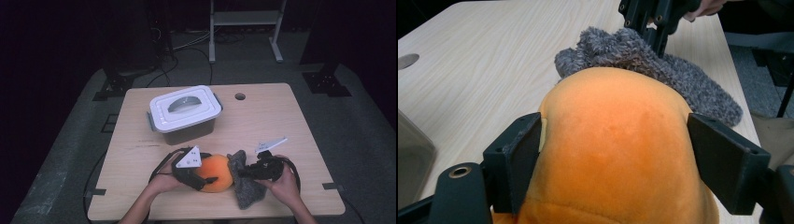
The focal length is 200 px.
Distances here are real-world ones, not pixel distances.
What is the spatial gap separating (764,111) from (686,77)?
3.601ft

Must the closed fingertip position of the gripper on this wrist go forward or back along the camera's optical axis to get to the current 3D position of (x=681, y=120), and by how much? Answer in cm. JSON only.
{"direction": "back", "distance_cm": 1.7}

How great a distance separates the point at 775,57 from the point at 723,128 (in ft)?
5.025

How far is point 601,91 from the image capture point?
0.309 ft

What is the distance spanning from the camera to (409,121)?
0.620ft

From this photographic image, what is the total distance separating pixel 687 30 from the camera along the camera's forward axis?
0.318m

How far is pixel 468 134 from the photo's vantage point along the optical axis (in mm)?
229

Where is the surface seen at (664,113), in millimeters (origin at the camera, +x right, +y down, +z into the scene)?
(31, 1, 93)

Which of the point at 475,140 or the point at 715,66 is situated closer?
the point at 475,140

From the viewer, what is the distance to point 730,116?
0.592 feet

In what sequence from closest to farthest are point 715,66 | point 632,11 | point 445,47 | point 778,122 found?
point 632,11
point 715,66
point 778,122
point 445,47

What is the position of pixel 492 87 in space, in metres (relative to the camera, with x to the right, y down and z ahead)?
(-0.142, -0.034, 0.278)

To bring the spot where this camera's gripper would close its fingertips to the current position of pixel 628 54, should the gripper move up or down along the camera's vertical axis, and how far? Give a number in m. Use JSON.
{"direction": "up", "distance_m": 0.048}

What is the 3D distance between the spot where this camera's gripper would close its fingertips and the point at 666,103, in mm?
31

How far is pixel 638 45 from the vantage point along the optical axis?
143mm

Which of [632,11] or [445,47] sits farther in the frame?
[445,47]

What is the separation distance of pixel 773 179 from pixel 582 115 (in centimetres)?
6.8

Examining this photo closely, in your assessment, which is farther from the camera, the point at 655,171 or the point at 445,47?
the point at 445,47

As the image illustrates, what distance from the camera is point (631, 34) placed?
146 millimetres

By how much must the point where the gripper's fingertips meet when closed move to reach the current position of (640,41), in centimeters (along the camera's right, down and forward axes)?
(2.2, -5.8, 3.2)

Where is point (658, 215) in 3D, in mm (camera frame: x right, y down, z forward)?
(23, 38, 75)

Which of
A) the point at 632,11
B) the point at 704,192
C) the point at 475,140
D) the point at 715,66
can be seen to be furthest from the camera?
the point at 715,66

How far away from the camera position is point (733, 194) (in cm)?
6.9

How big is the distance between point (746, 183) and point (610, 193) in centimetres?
4.6

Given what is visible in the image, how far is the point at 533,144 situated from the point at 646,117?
4.9 cm

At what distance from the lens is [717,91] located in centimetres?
18.0
